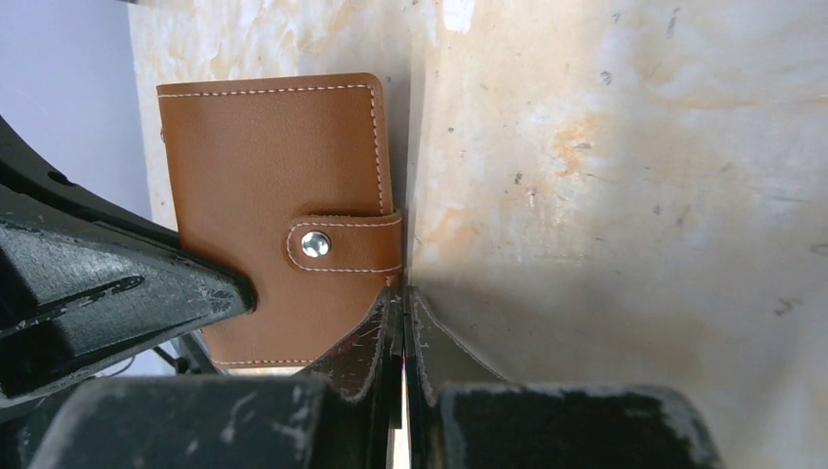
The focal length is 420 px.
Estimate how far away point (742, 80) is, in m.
0.074
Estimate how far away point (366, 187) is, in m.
0.137
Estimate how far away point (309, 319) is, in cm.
15.3
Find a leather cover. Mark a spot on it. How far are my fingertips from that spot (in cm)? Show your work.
Where the fingertips would meet: pixel (402, 295), depth ≈ 14.9 cm
Leather cover: pixel (277, 147), depth ≈ 13.5 cm
Forward = object depth − fingertip depth = 13.5 − 14.9 = -1.4 cm
Right of the fingertips ≈ -4.0 cm
Down from the fingertips ≈ -4.9 cm
Straight-line distance = √(forward² + right² + down²) = √((-1.4)² + (-4.0)² + (-4.9)²) = 6.5 cm
